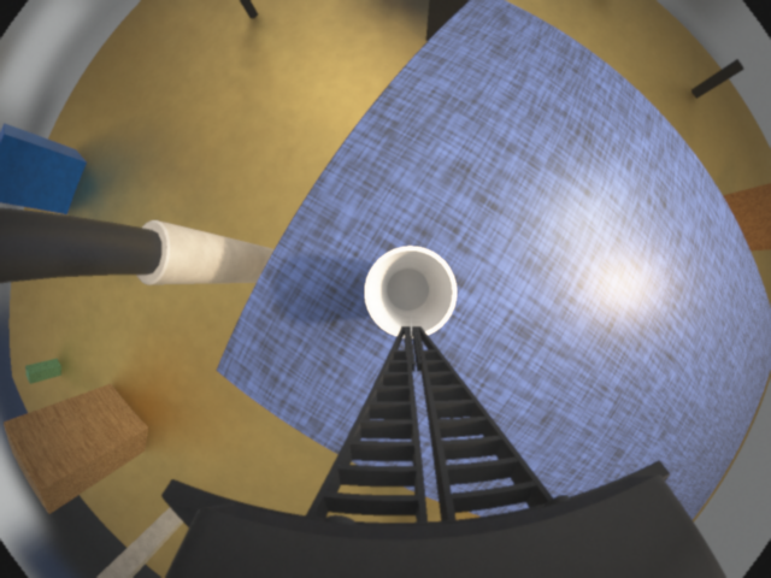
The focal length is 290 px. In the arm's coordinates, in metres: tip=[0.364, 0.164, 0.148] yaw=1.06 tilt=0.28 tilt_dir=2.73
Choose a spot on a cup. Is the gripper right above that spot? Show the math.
Cup: pixel (410, 290)
Where the gripper would land: (405, 304)
Gap right in the picture ≈ 0.005 m
Gap up in the picture ≈ 0.014 m
Picture right, in the arm's axes = (cos(yaw), sin(yaw)) = (cos(1.06), sin(1.06)) = (0.489, 0.872)
Picture up, in the arm's axes = (-sin(yaw), cos(yaw)) = (-0.872, 0.489)
Move = gap right × picture right + gap up × picture up = 0.005 × (0.489, 0.872) + 0.014 × (-0.872, 0.489) = (-0.010, 0.011) m
New position = tip + move = (0.364, 0.164) + (-0.010, 0.011) = (0.354, 0.175) m
Length of the move = √((-0.010)² + 0.011²) = 0.015 m
Lined up (within 0.02 m)? 0.015 < 0.02, so yes
